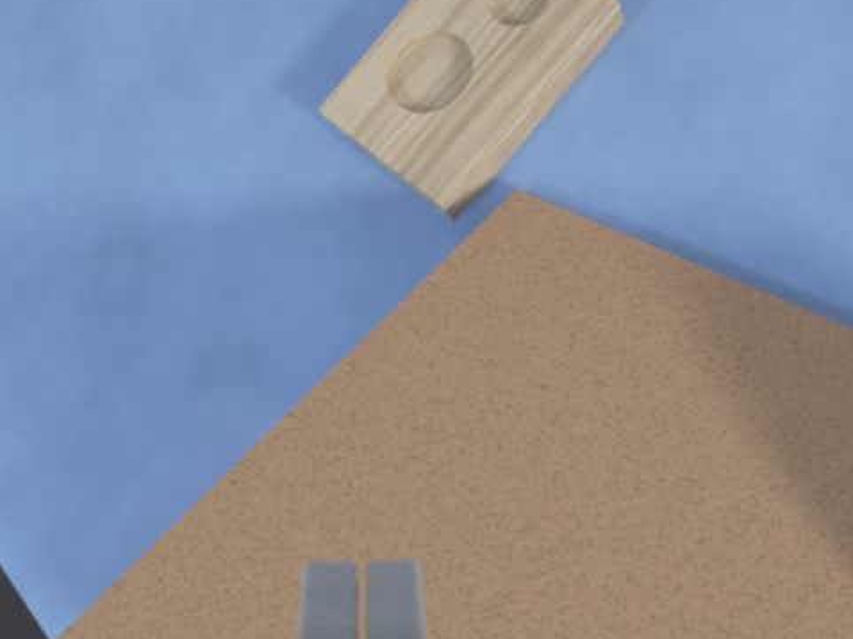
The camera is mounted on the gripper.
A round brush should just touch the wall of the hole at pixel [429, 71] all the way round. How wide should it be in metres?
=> 0.033
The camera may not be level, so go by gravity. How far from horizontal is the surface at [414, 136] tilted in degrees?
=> 0
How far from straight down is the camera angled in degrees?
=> 23
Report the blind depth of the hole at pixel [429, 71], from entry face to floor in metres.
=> 0.006
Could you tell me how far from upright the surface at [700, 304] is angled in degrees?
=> 55
